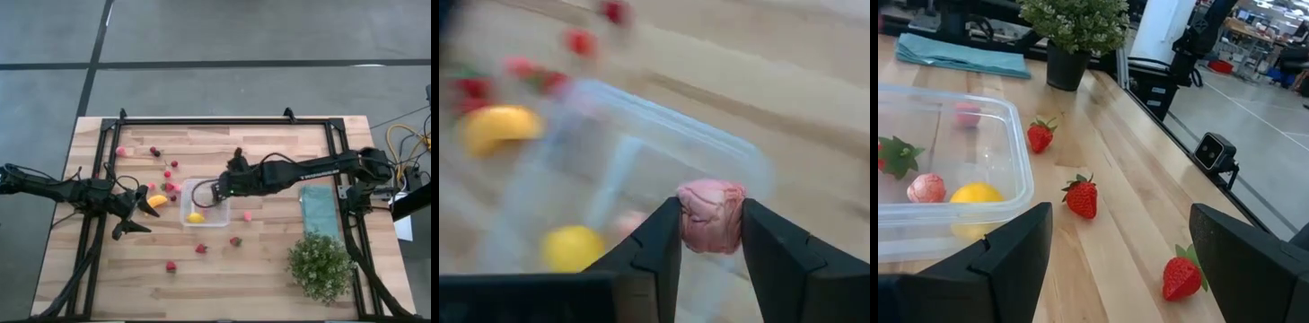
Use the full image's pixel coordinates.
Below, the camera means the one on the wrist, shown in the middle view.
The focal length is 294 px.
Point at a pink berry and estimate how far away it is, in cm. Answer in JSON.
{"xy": [712, 215], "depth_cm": 10.2}
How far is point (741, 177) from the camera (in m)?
0.245
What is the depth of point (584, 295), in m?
0.035
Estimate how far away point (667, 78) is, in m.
0.283
